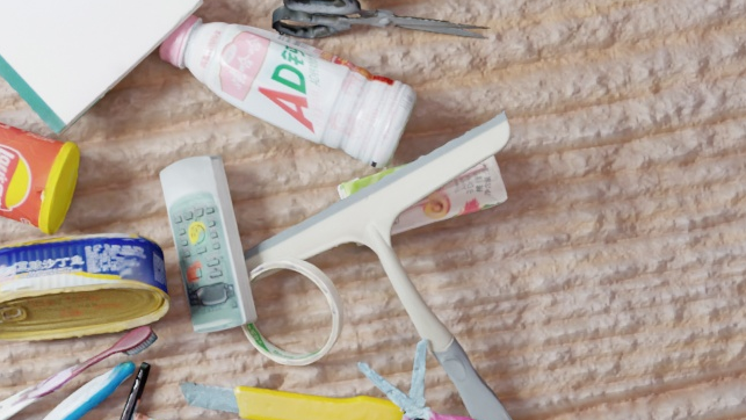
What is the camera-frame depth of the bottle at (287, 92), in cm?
81.9
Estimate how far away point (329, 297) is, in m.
0.817
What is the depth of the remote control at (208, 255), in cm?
82.3
